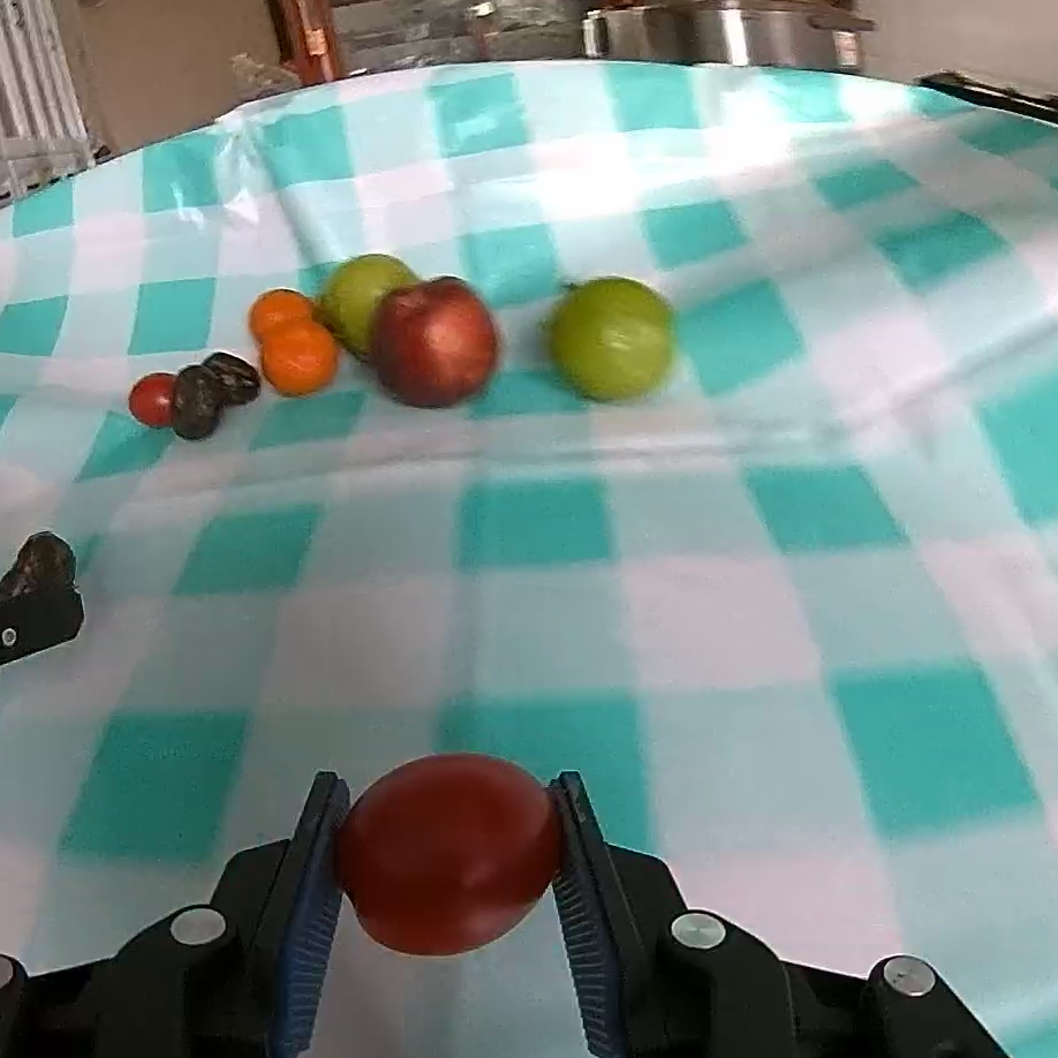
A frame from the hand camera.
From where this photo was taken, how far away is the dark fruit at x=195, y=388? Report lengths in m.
0.351 meters.
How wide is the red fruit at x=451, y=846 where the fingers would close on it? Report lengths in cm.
3.5 centimeters.
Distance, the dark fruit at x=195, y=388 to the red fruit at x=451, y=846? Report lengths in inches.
12.8 inches.
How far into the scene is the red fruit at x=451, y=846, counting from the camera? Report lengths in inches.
4.0 inches.
